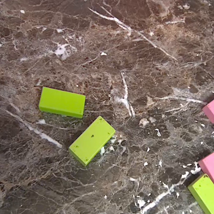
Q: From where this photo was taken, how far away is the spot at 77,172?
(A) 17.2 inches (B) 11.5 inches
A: B
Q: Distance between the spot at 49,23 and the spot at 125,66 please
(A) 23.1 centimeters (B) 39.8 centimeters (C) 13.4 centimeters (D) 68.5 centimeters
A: C
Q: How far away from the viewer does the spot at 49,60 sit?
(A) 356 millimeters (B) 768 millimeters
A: A
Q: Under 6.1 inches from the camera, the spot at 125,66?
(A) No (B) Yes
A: A
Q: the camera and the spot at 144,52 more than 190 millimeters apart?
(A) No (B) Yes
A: B
